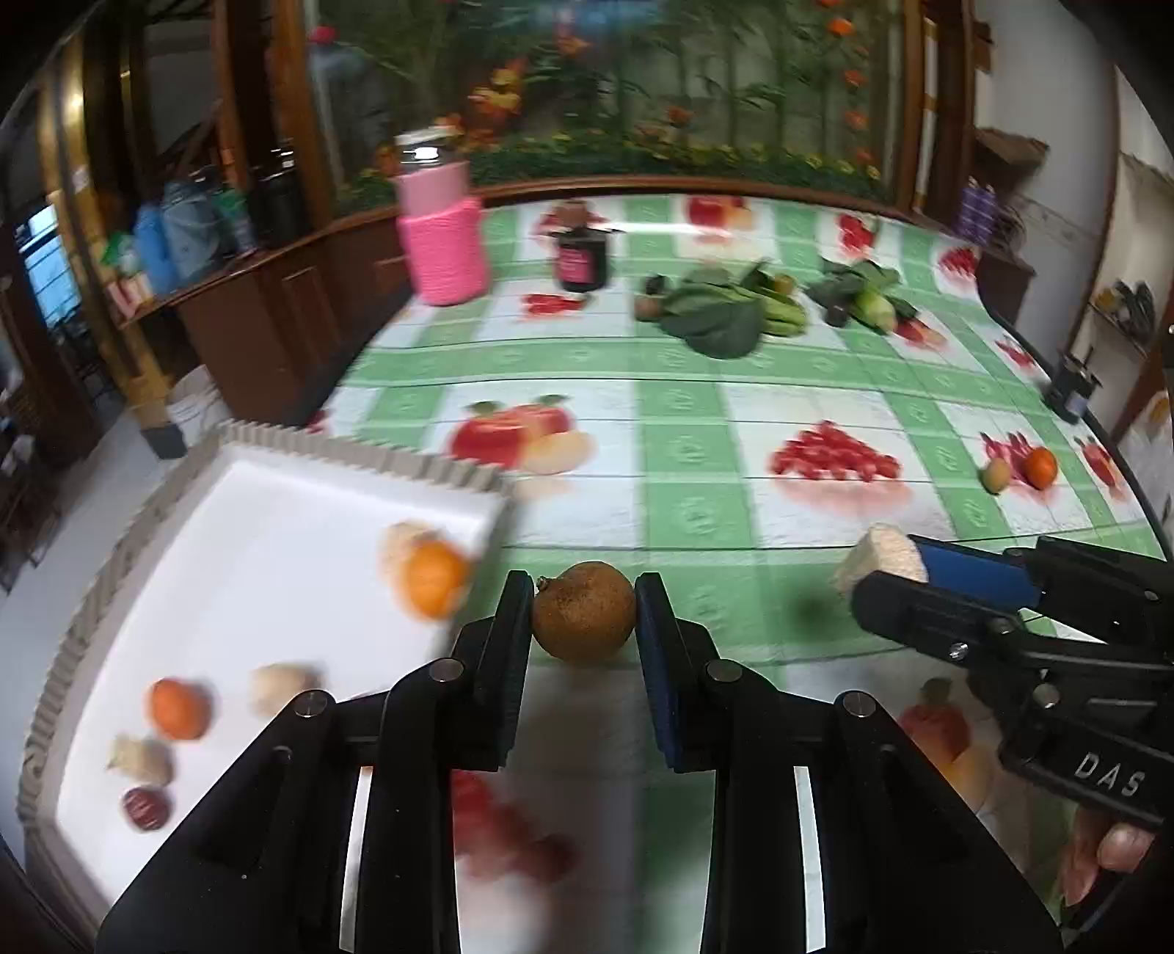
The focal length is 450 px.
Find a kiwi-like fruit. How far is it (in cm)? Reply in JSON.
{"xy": [585, 610], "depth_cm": 10.6}
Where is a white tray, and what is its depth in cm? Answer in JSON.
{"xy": [246, 564], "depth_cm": 20.0}
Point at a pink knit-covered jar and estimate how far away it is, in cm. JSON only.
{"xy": [438, 223], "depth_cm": 35.9}
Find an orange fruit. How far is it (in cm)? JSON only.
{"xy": [434, 568], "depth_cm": 17.2}
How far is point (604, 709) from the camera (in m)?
0.160
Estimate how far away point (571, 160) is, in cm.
103.2
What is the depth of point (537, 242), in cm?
51.9
